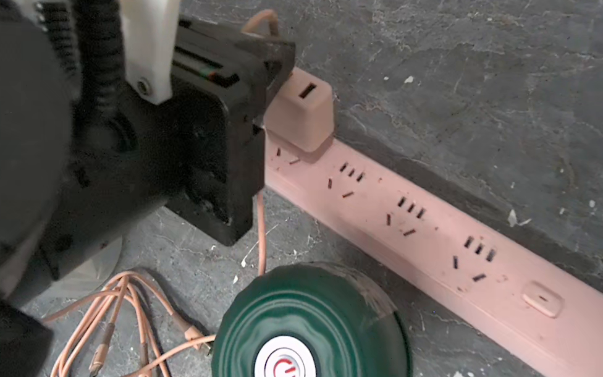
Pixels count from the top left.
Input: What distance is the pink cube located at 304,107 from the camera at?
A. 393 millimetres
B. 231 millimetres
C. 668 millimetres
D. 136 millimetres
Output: B
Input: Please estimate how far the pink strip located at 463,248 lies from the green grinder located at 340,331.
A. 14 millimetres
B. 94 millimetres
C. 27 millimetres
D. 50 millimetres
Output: B
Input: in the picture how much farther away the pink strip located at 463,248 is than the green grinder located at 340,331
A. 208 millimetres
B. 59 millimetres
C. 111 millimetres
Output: B
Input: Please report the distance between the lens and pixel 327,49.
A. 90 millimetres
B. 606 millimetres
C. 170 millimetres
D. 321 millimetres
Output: D
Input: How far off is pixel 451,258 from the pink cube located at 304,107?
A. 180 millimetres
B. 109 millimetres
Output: B
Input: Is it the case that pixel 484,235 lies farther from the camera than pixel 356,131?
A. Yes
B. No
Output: B
